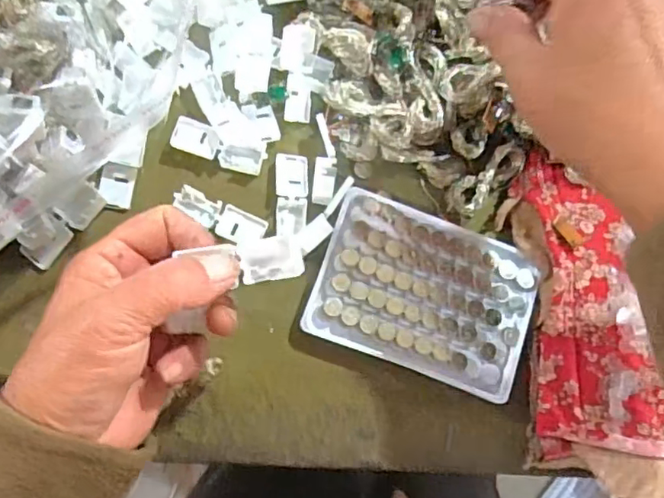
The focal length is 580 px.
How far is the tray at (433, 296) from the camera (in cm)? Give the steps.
Endpoints: (323, 256), (527, 333)
Real size ~ 12.9 cm
Size in the image = sqrt((527 - 323)**2 + (333 - 256)**2) = 218 px
Distance = focal length * real size / size in the image = 580 * 12.9 / 218 = 34.3 cm
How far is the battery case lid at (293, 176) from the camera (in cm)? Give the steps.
Endpoints: (291, 154), (291, 198)
Real size ~ 2.7 cm
Size in the image = 198 - 154 = 44 px
Distance = focal length * real size / size in the image = 580 * 2.7 / 44 = 35.6 cm
